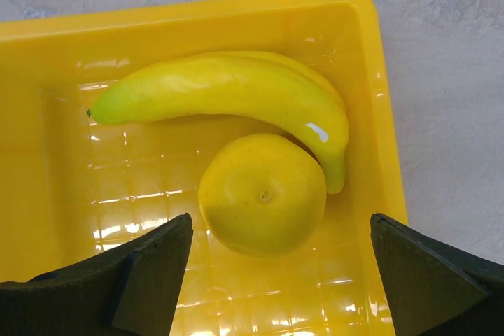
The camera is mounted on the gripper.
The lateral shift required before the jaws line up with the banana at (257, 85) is 1.2 cm left.
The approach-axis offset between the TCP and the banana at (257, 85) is 6.0 cm.
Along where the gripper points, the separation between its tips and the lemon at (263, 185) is 1.8 cm.
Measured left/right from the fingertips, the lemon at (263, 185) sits 0.9 cm left.
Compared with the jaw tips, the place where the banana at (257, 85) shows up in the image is higher.
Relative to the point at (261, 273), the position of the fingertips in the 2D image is higher.
